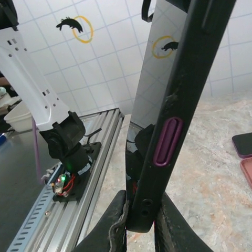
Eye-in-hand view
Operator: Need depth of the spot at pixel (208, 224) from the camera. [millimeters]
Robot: Close to 307 millimeters.
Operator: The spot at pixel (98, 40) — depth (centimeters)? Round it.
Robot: 66 centimeters or so.
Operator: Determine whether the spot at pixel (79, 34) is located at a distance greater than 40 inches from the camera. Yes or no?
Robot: No
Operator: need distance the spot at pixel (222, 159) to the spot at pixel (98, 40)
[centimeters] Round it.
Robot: 51 centimeters or so.
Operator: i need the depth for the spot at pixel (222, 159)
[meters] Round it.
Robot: That's 0.41 meters.
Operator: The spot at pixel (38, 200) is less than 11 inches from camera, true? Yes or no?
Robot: No
